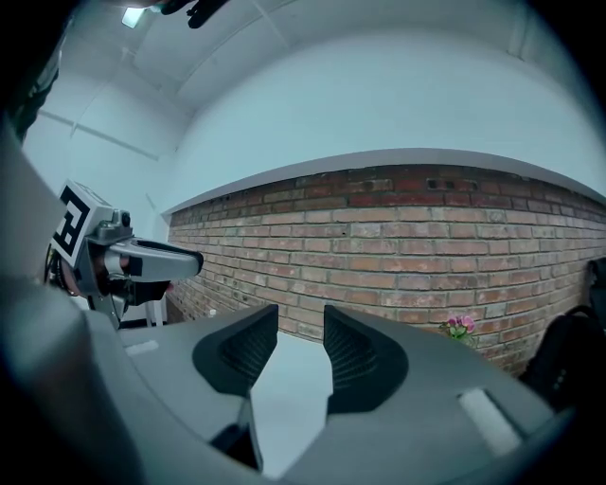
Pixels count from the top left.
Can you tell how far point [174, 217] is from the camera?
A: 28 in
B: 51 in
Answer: B
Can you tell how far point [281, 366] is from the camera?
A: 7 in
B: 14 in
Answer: B
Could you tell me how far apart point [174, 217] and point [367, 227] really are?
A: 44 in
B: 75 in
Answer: B
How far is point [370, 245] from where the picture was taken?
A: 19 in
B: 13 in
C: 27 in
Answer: A
